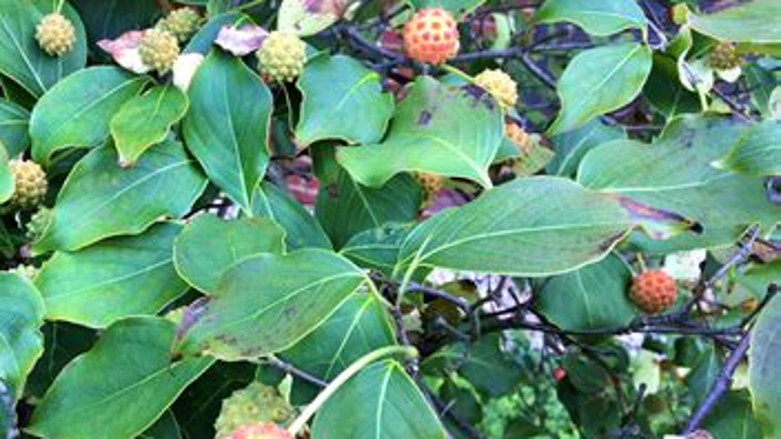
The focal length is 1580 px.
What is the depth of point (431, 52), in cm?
47.1
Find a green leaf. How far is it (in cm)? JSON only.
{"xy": [522, 229], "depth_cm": 37.4}
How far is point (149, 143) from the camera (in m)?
0.428
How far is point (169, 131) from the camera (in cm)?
44.8
